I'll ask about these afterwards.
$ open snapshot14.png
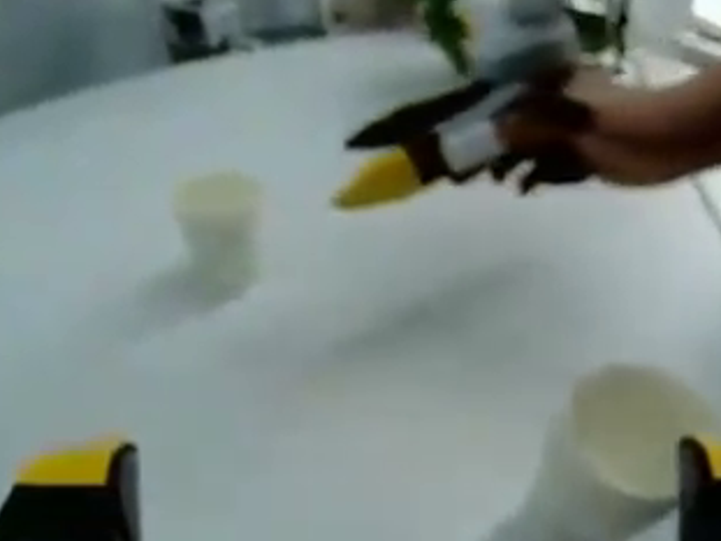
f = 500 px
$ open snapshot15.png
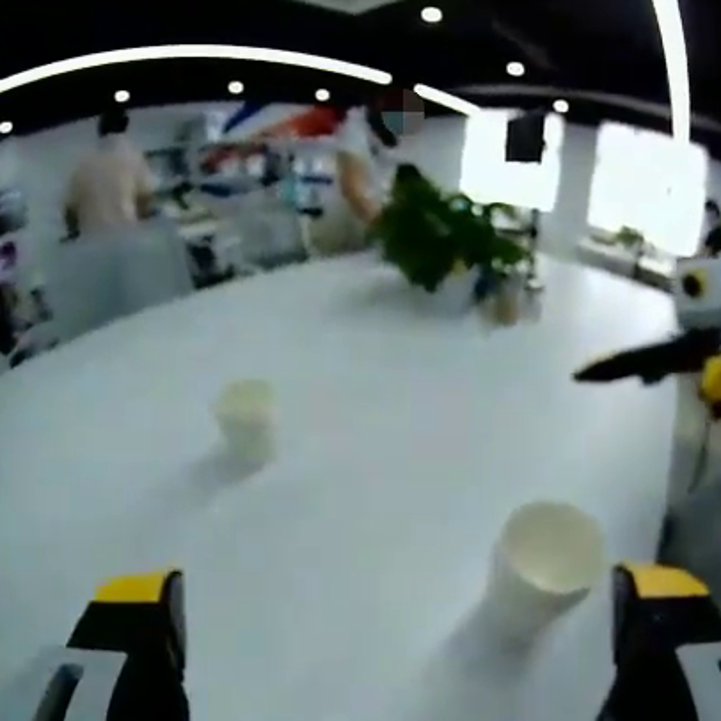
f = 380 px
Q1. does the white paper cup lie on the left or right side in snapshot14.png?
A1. Left.

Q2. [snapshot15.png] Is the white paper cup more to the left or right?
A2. Left.

